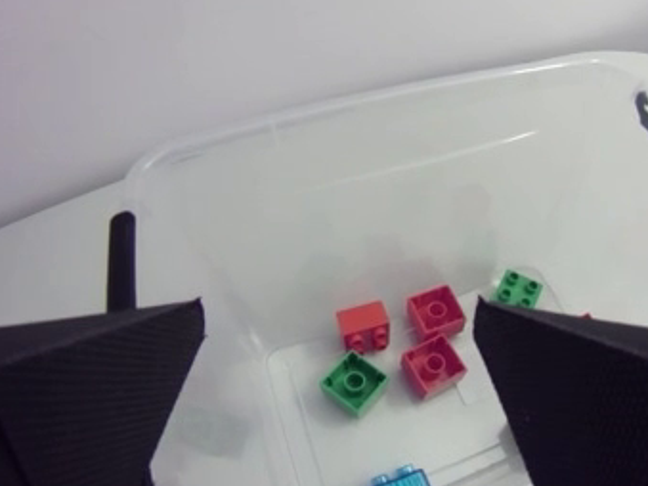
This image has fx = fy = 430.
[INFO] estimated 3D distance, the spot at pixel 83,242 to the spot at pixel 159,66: 19 centimeters
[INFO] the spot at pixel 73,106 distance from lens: 37 centimeters
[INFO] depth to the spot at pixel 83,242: 39 centimeters
